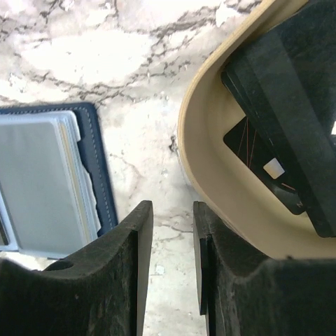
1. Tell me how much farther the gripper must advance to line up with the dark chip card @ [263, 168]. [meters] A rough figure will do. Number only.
0.01
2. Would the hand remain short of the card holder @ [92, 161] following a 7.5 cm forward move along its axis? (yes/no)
no
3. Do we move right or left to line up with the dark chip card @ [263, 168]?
right
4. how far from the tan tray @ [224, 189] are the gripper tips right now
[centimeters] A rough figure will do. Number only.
3
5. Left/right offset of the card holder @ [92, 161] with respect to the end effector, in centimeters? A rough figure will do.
left by 5
